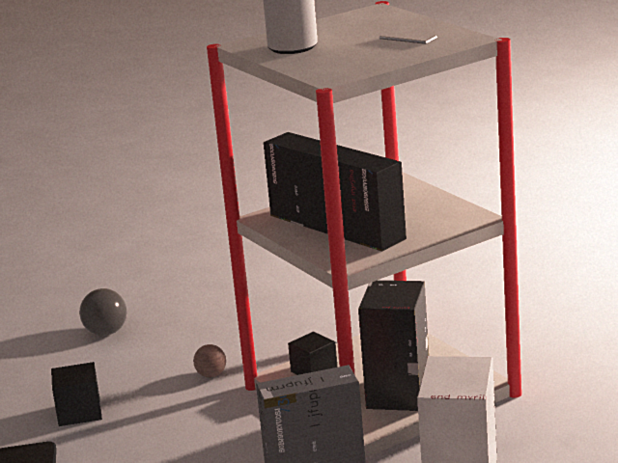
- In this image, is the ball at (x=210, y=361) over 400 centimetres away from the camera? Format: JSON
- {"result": false}
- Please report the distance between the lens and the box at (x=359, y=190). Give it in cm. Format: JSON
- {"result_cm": 162}
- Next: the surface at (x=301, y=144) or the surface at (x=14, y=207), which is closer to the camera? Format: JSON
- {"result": "surface at (x=301, y=144)"}
